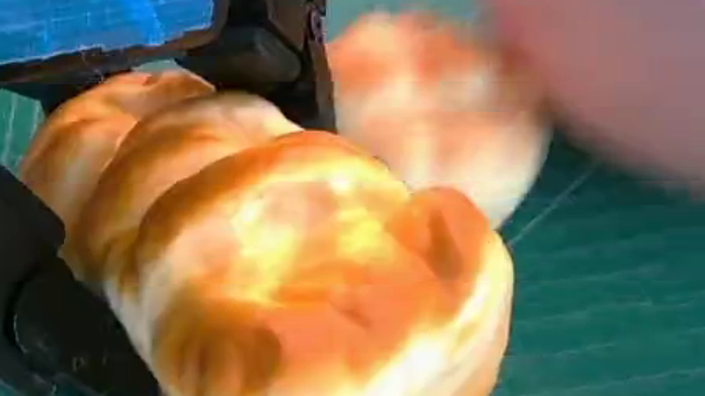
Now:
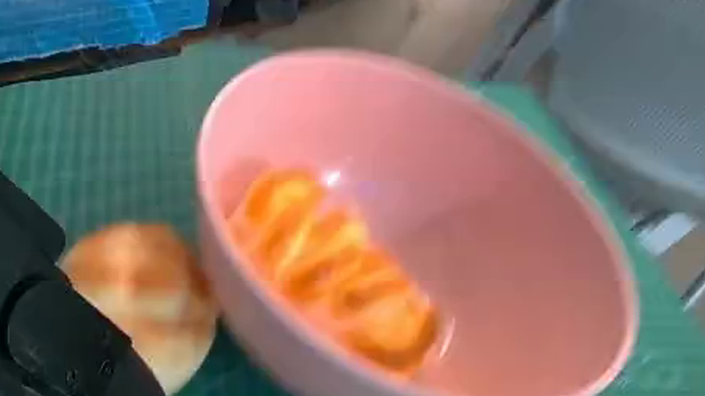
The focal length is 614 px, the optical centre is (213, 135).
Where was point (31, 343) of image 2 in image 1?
on the gripper
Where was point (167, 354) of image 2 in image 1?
[492, 152]
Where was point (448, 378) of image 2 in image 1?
out of view
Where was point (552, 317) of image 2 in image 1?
out of view
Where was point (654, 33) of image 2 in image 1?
out of view
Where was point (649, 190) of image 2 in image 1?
out of view
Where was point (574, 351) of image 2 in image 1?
out of view
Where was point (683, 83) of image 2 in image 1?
out of view
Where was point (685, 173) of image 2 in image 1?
out of view
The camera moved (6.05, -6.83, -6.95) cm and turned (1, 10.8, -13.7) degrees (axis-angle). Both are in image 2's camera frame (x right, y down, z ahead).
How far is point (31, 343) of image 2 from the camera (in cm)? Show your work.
Same point in image 1: it moves with the camera, so can't triangulate
Estimated depth ≈ 8.7 cm
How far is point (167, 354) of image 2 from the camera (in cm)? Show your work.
Same point in image 1: (492, 152)
Lens distortion: small
With the camera's turn undone = (492, 152) rotated by (-1, -10.8, 13.7) degrees = (351, 210)
Parallax in x = 351 − 167 = 184 px
Pixels from centre = 351 − 213 = 138 px
Depth = (focal length × move right − pixels from centre × move ahead) / parallax = (614 × 6.05 − 138 × (-6.95)) / 184 = (3714.7 − (-959.1)) / 184 = 4673.8 / 184 = 25.4 cm
